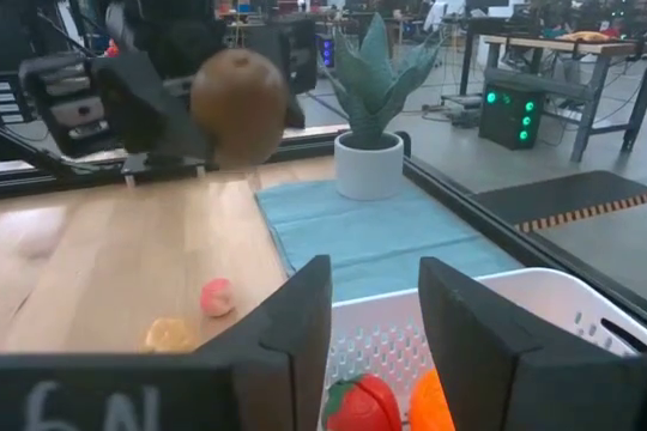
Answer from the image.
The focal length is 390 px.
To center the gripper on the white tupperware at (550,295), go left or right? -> right
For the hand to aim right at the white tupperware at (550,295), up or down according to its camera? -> down
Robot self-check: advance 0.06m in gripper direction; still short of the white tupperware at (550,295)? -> yep
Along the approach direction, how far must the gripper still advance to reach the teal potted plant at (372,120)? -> around 0.44m
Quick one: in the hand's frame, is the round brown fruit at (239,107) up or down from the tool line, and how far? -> 0.04m up
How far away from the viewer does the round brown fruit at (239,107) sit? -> around 0.20m
